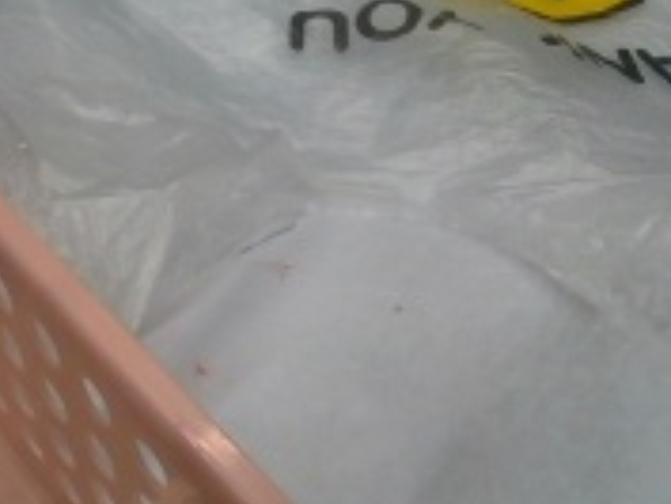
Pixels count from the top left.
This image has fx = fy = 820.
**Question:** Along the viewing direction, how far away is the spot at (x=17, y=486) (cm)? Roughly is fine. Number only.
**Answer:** 19

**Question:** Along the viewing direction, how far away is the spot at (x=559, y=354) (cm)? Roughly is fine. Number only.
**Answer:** 23

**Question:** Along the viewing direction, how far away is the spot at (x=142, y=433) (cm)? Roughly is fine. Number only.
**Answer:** 12

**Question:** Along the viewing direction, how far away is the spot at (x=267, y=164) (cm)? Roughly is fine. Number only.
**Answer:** 27

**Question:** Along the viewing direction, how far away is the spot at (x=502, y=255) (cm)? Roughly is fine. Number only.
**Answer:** 26

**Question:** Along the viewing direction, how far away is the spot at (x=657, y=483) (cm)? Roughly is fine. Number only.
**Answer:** 21

